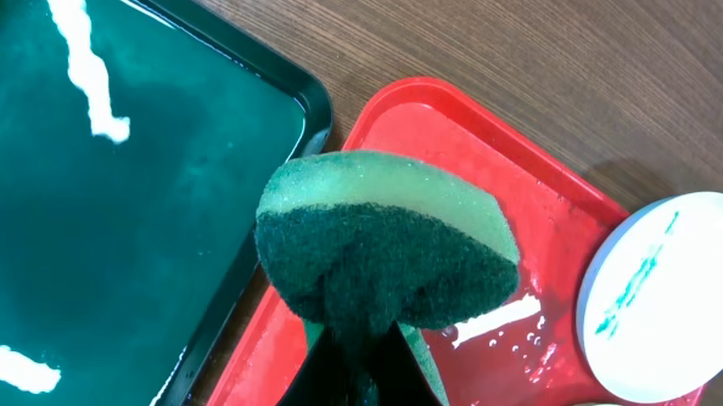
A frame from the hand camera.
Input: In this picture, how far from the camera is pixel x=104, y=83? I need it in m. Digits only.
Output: 0.214
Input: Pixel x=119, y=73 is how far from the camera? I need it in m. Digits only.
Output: 0.215
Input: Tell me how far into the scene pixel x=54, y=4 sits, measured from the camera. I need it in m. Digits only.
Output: 0.204
